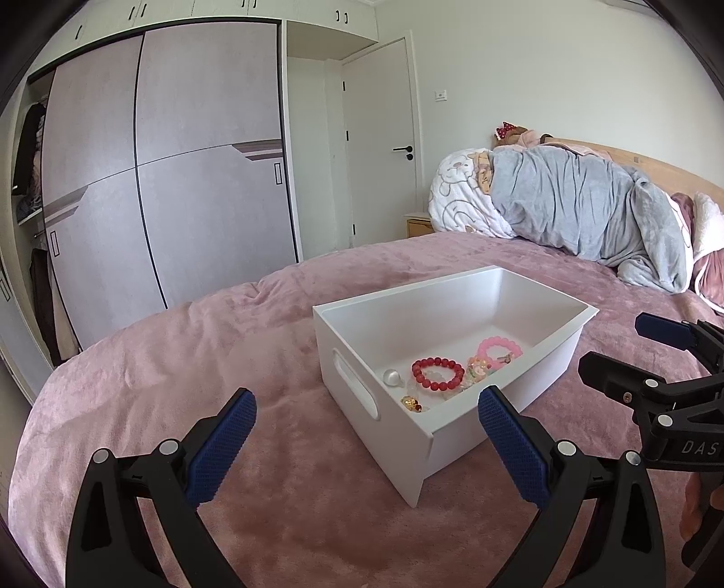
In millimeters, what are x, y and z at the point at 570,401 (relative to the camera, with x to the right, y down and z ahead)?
(243, 105, 250)

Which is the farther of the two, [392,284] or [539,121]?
[539,121]

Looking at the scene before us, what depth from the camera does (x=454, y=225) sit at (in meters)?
1.01

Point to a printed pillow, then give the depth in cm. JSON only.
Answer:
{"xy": [457, 199], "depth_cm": 96.4}

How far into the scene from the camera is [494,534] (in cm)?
14.1

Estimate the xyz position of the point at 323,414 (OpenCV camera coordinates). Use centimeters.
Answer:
(-4.2, 10.5, 27.1)

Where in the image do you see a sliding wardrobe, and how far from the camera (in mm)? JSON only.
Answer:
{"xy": [172, 181], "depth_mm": 1126}

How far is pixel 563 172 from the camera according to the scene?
0.74m

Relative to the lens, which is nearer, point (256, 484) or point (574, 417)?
point (256, 484)

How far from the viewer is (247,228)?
153.0 centimetres

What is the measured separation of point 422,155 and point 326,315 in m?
1.99

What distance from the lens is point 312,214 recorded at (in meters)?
2.44

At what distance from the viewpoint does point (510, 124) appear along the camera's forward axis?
46.58 inches

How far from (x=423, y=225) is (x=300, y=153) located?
1.38 m

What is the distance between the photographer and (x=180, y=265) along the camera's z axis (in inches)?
51.85

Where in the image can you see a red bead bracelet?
[438,373]

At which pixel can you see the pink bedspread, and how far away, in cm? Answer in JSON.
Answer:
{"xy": [181, 353], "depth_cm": 35.3}

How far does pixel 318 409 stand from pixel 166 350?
0.908 feet

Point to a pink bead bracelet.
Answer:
(499,352)

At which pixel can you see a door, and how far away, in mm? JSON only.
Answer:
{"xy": [380, 136], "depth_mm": 2017}

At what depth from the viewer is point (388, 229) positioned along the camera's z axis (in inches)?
93.82

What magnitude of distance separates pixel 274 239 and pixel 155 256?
77.1 cm

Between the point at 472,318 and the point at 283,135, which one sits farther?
the point at 283,135
